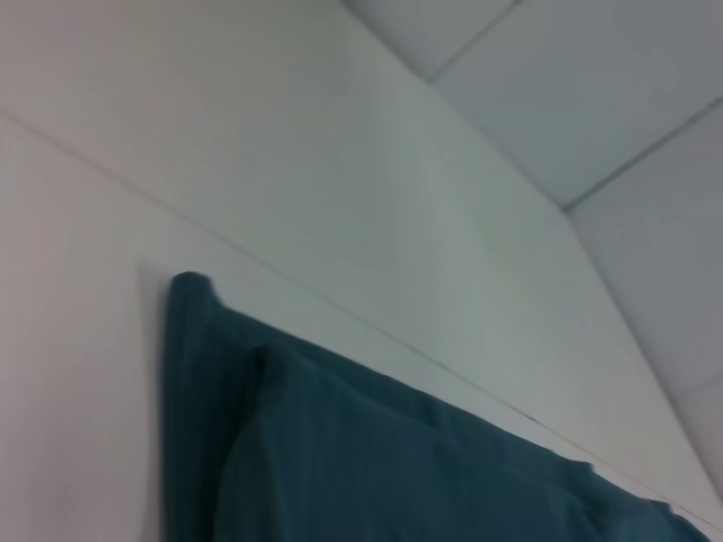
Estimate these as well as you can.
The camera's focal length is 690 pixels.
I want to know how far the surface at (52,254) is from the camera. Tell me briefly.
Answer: 26.9 centimetres.
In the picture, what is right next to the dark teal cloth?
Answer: A plain pale surface
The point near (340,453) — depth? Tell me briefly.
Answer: Around 32.6 centimetres.
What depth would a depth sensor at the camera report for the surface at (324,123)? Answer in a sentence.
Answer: The depth is 58.0 centimetres.
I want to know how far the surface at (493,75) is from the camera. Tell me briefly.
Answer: Depth: 99.1 centimetres.
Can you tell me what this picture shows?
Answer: A slightly blurry, tilted close-up shows dark teal fabric with folds in front of a plain pale surface, with light grey panels divided by thin lines at the upper right.
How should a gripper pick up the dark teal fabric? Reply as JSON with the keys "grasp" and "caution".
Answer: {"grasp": "pinch a raised fold or loose edge of the cloth", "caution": "lift slowly, since the fabric is soft and may shift or slip"}
